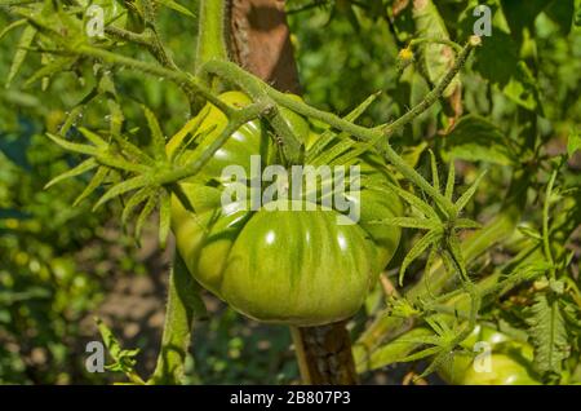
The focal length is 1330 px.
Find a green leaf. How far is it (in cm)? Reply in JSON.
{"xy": [548, 335], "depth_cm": 62.7}
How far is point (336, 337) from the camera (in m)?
0.684
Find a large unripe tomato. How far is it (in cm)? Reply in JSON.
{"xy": [279, 239], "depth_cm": 54.2}
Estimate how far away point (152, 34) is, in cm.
52.7
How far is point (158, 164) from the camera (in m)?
0.472
